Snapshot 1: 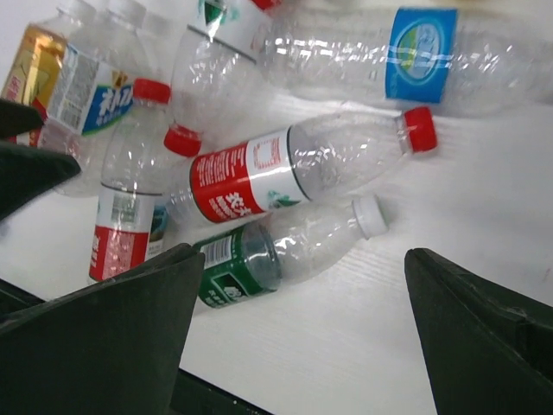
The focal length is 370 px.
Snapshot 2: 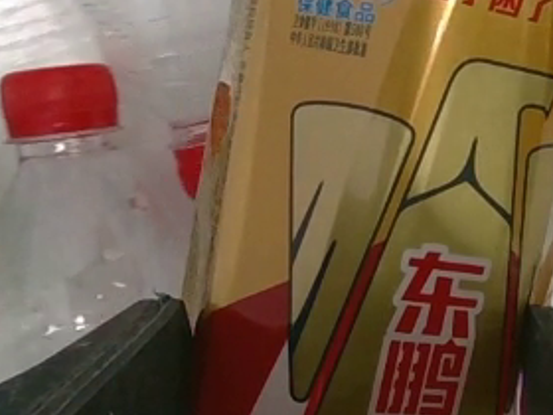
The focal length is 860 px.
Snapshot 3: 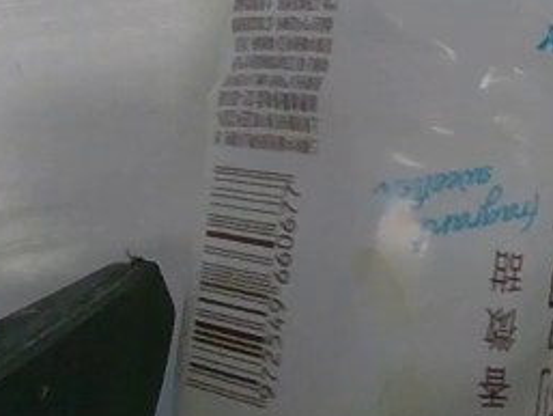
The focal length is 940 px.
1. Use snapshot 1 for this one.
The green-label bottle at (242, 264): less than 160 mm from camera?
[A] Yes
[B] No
[B] No
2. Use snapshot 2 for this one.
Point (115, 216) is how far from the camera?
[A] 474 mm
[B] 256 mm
[B] 256 mm
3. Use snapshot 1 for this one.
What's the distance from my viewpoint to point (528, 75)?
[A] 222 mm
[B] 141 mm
[A] 222 mm
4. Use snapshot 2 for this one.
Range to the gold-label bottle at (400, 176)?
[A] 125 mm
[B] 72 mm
[A] 125 mm
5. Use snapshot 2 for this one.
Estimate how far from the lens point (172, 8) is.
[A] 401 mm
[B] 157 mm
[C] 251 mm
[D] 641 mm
[C] 251 mm
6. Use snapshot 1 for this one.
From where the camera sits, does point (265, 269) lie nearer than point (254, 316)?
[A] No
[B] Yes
[B] Yes
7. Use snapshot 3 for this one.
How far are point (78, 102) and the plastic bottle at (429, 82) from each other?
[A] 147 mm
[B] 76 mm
[B] 76 mm
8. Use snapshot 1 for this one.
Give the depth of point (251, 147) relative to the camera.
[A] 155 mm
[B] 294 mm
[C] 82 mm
[B] 294 mm
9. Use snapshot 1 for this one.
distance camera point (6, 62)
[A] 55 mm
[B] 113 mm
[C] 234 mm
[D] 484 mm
[D] 484 mm
